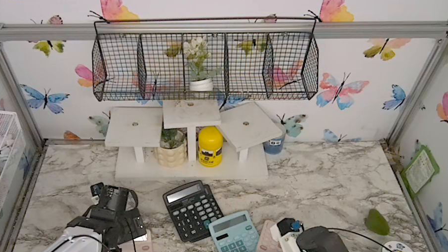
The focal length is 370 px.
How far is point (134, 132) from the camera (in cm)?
104.6
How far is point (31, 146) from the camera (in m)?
1.240
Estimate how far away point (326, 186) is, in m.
1.120
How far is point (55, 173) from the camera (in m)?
1.157
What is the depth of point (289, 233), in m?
0.706
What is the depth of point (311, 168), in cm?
116.9
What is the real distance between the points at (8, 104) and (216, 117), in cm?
61.8
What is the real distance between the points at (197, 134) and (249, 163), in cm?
19.6
